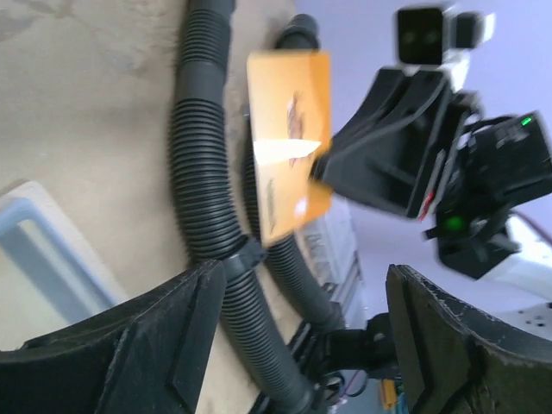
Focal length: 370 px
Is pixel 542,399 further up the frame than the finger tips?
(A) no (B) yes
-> A
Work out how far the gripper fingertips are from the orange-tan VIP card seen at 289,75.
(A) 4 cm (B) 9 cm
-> B
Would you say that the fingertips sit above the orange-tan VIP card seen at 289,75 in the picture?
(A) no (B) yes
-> A
